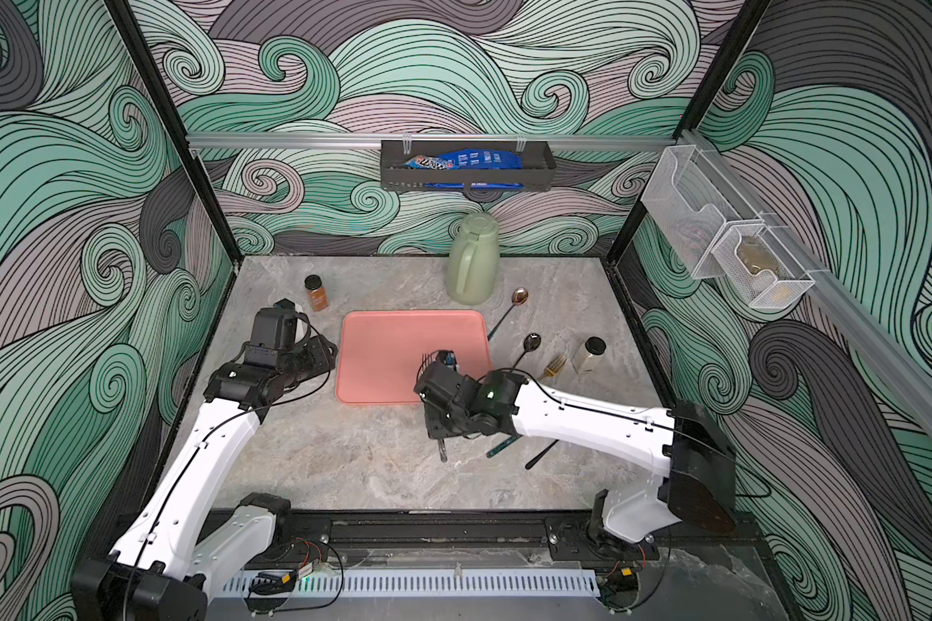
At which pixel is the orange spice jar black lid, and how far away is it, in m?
(313, 282), 1.040 m
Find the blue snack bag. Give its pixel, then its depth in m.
(464, 159), 0.943 m
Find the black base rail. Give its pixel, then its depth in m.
(433, 532), 0.766 m
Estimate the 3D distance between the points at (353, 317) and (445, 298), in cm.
26.5
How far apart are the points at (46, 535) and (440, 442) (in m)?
0.646
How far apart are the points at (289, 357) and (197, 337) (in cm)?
57.5
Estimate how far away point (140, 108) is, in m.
0.840
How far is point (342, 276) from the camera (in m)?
1.196
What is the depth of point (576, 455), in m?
0.860
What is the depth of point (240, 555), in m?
0.547
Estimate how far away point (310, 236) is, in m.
1.234
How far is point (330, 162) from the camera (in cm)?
104.3
